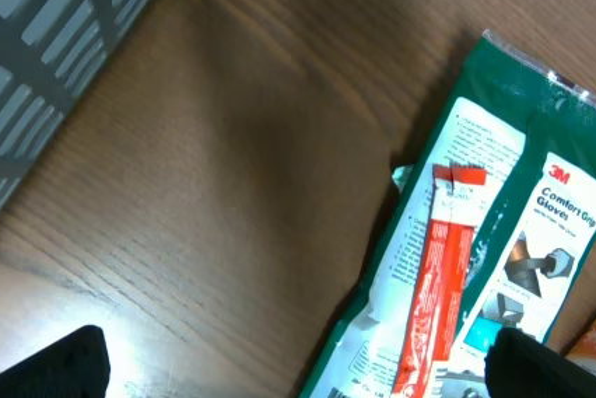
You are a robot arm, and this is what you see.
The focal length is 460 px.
> What is the current distance between the fingertips and the package seen at (525,128)?
About 0.240 m from the package seen at (525,128).
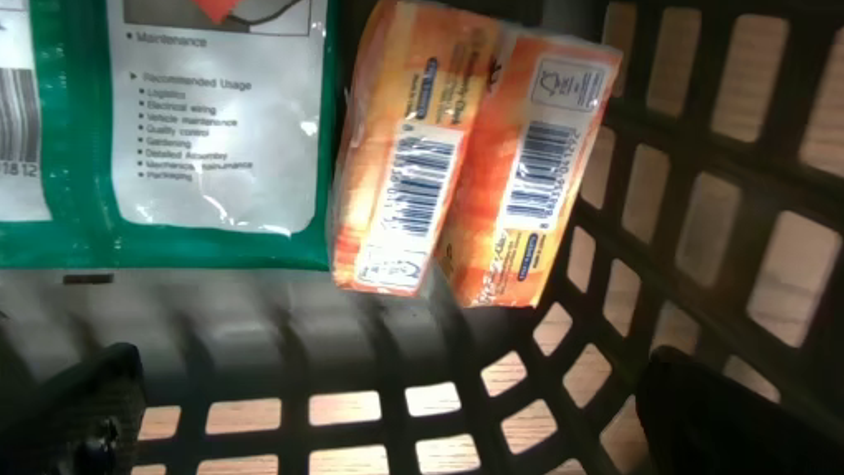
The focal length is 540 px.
> What is the current distance between the fingertips and the orange box seen at (551,90)?
About 0.080 m from the orange box seen at (551,90).
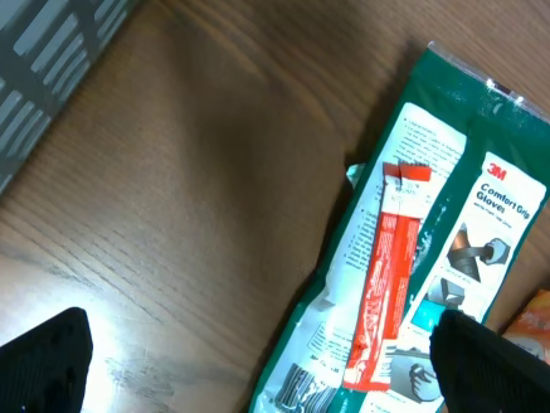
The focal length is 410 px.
> What is the current distance between the fingertips and the package seen at (466,130)?
About 0.240 m from the package seen at (466,130).
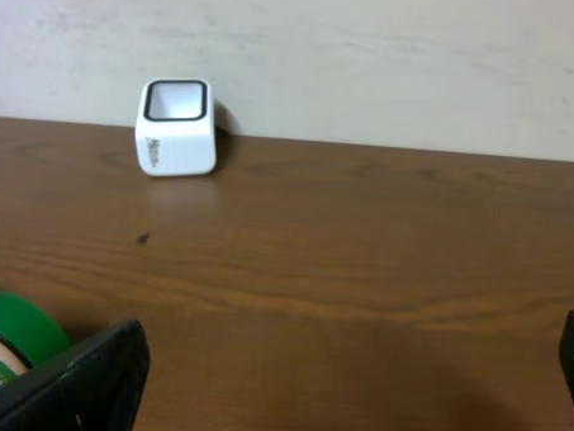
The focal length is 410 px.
> What is the current distance between the fingertips and the ribbed green cap seen at (4,312)?
About 0.228 m from the ribbed green cap seen at (4,312).
